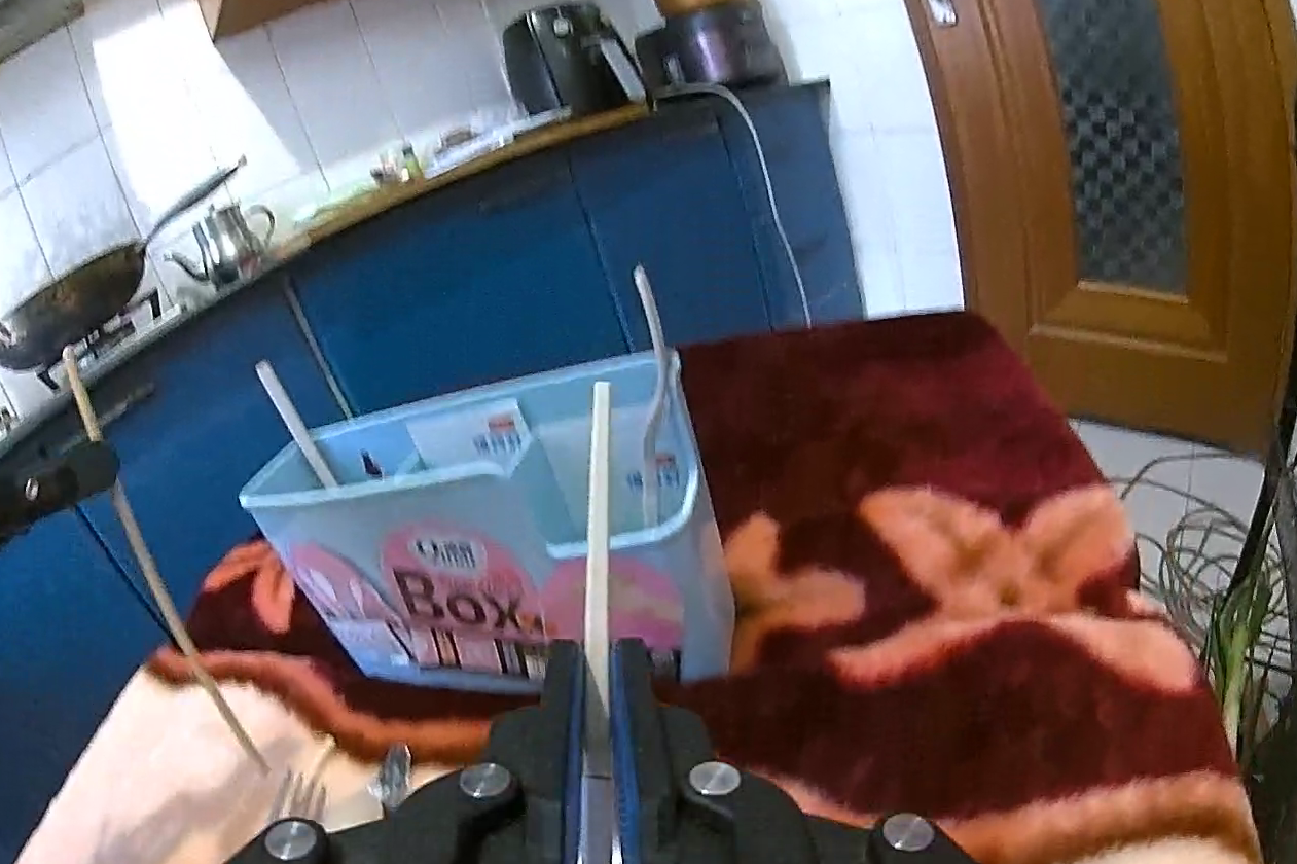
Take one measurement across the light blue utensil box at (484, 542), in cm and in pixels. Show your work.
Real span ~ 12.4 cm
Edge pixels: (451, 395), (517, 686)
Span in the image = sqrt((517 - 451)**2 + (686 - 395)**2) = 298 px
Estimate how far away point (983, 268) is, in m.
1.09
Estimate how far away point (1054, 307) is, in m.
1.01
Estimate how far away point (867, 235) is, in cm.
135.6
